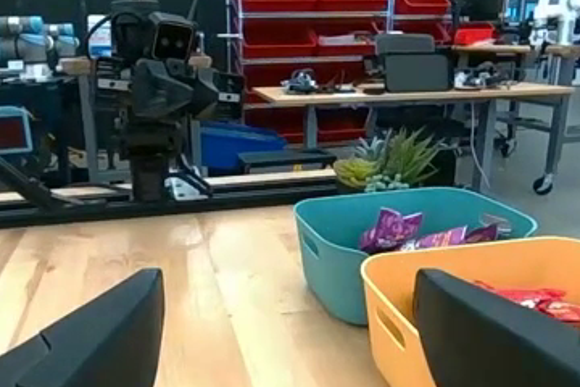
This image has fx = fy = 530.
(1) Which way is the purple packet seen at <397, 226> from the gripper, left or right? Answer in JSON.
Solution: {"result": "right"}
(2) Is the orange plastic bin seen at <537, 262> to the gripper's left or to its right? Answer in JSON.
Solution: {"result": "right"}
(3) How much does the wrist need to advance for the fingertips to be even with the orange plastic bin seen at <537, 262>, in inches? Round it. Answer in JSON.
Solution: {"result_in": 12}
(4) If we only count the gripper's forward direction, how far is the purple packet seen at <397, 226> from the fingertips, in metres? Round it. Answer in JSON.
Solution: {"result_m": 0.39}
